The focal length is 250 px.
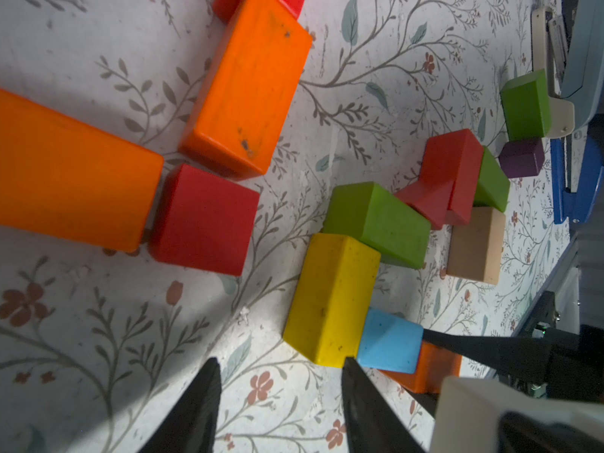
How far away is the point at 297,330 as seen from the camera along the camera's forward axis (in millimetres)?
129

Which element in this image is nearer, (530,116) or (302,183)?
(302,183)

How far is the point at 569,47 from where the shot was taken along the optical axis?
0.34 meters

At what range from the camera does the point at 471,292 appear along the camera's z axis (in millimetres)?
278

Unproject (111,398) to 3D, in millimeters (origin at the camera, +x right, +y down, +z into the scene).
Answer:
(-73, 62, 90)

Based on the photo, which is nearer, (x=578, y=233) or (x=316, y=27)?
(x=316, y=27)

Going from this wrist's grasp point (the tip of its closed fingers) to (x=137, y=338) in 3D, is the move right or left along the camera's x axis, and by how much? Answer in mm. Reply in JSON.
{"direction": "left", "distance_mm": 56}

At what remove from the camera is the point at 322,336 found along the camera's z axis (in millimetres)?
118

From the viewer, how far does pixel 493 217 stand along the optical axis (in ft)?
0.75

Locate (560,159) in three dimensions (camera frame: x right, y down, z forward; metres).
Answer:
(0.391, -0.096, 0.426)

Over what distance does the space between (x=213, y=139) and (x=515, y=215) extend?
39.8cm

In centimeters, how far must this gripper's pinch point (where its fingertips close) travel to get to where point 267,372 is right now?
4.4

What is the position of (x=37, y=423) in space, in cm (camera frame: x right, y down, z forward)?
(-8.9, 6.2, 7.8)

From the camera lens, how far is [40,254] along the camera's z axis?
0.08 m

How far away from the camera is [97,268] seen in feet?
0.28

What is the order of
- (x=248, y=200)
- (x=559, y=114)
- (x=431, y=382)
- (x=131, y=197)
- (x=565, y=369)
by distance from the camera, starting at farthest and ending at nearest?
1. (x=559, y=114)
2. (x=431, y=382)
3. (x=565, y=369)
4. (x=248, y=200)
5. (x=131, y=197)

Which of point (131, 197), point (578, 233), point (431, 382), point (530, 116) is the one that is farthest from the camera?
point (578, 233)

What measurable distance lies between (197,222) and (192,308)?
0.05m

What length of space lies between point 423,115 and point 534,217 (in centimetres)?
29.9

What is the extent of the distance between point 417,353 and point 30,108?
201 mm

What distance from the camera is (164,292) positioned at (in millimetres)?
100

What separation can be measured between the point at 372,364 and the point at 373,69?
0.17 meters

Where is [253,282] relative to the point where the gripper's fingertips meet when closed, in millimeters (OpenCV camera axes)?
(-16, -24, 31)

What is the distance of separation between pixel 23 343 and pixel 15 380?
11mm

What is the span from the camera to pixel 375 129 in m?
0.18

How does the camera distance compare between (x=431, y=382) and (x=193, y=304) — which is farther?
(x=431, y=382)

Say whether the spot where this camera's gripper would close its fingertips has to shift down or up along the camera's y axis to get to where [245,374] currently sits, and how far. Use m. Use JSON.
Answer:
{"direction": "down", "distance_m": 0.019}
